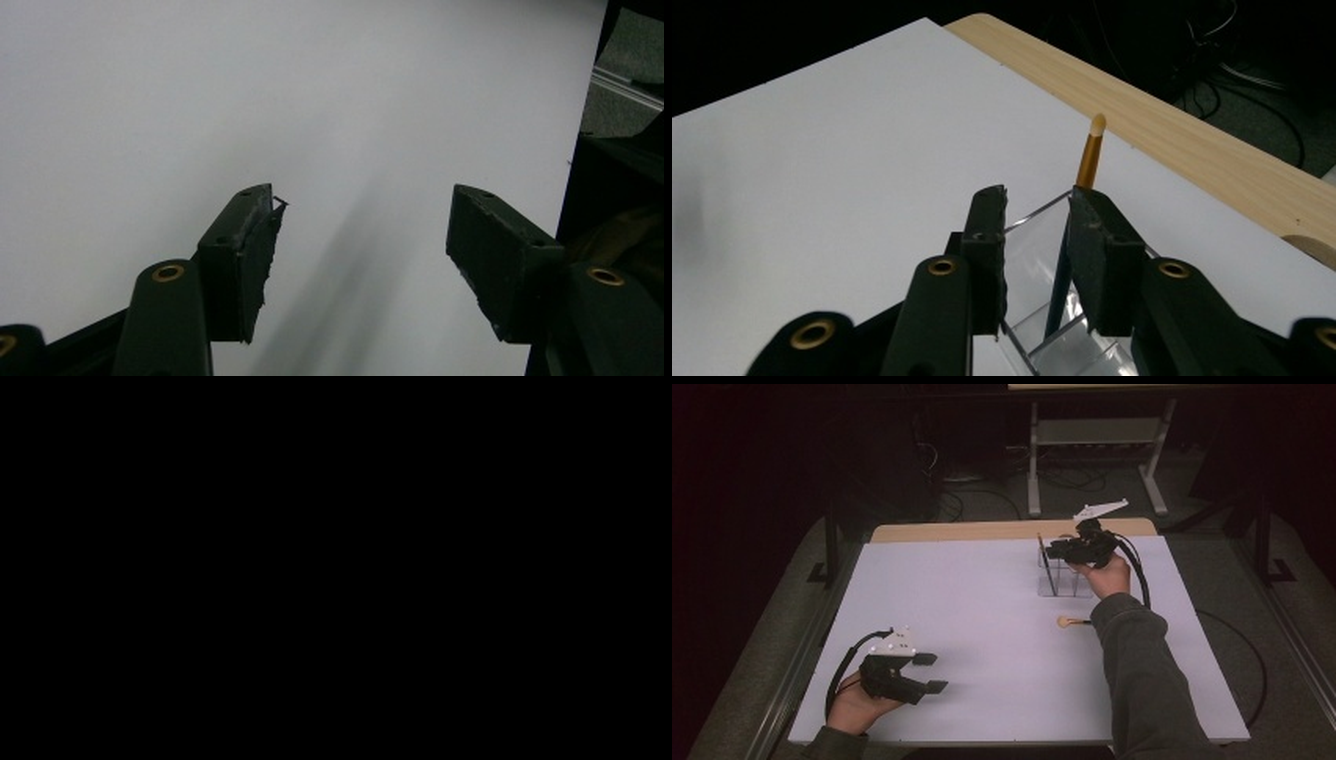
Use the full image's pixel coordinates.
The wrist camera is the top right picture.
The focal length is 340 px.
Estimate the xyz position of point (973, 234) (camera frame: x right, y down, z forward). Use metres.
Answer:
(-0.007, 0.011, 0.078)

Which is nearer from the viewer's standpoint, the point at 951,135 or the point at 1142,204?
the point at 1142,204

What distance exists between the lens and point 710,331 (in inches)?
9.27

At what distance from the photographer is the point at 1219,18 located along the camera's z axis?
126.5 cm

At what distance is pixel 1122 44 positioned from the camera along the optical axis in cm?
127.2

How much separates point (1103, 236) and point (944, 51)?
0.436m

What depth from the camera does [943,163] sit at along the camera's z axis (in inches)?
12.39

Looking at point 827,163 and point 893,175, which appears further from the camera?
point 827,163

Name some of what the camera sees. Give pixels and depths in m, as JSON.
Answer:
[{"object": "holder", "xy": [1027, 242], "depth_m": 0.149}]

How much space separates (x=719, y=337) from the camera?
232mm

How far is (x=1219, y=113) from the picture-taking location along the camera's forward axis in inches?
50.95

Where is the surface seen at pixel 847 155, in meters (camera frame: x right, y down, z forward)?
(-0.157, -0.032, 0.340)

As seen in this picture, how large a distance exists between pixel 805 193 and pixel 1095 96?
1.045 feet

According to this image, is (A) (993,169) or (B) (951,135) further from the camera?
(B) (951,135)

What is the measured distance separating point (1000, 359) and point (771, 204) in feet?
0.826

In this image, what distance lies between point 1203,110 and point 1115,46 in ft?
1.393

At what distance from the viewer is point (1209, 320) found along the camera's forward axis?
0.178 ft

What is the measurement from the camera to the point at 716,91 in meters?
0.556
